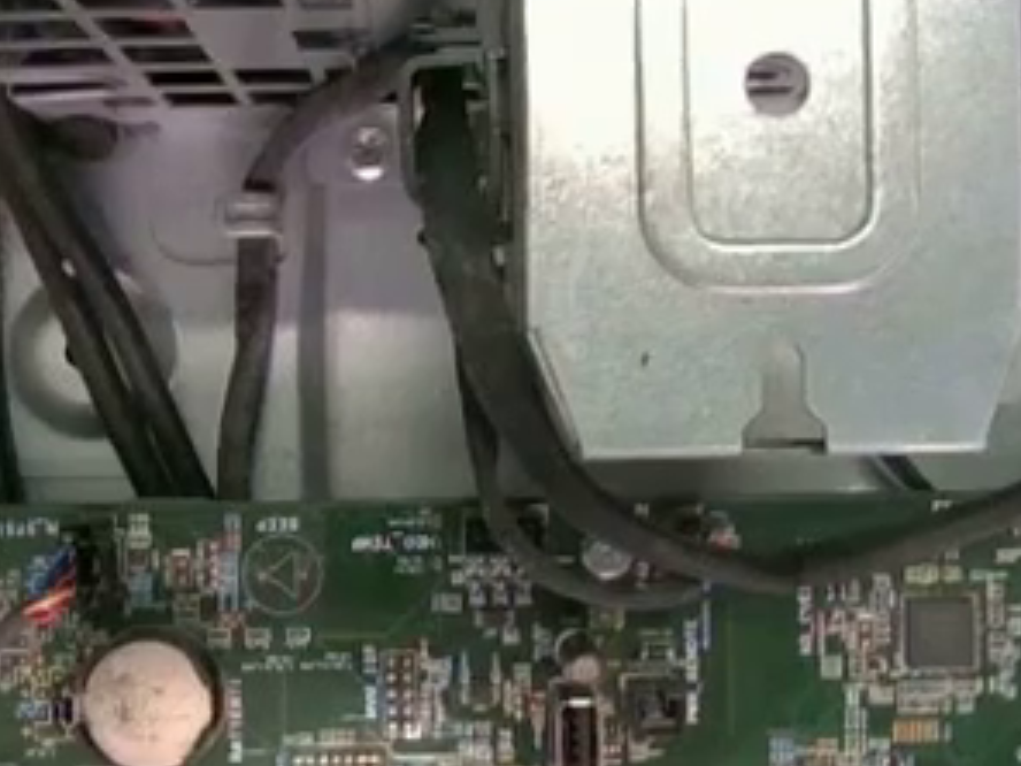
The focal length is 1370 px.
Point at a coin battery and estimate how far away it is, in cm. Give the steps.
Pixel: (139, 691)
Edge pixels: (98, 646), (203, 751)
Size in pixels = sqrt((203 - 98)^2 + (751 - 646)^2) = 148 px
True size ≈ 2.2 cm
Depth = focal length * true size / size in pixels = 1370 * 2.2 / 148 = 20.4 cm
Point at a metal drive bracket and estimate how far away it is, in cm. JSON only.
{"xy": [777, 87], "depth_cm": 13.3}
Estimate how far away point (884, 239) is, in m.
0.131
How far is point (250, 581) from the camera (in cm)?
21.3
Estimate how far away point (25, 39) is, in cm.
17.6
